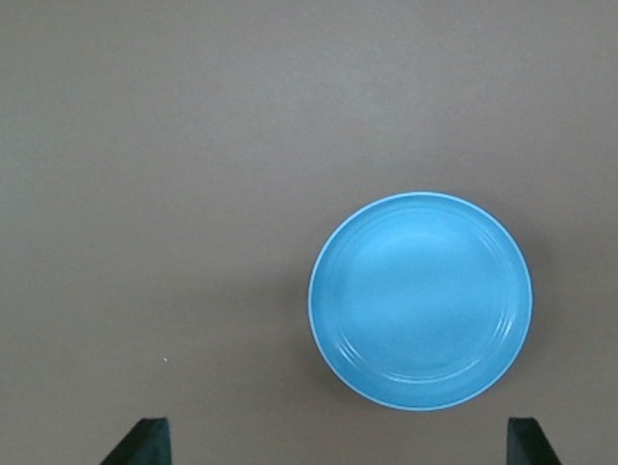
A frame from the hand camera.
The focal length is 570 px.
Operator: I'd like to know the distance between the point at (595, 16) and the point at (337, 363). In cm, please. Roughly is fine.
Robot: Best guess: 39cm.
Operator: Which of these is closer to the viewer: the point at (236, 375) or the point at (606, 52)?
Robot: the point at (606, 52)
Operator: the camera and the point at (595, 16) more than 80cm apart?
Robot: Nope
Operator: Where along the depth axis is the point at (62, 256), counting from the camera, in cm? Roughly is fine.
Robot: The camera is 55cm from the point at (62, 256).
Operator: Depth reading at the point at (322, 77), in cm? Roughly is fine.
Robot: Depth: 51cm.
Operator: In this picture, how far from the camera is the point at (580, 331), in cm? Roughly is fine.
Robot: Somewhere near 51cm.
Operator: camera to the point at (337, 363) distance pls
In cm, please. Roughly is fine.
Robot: About 52cm from the camera.
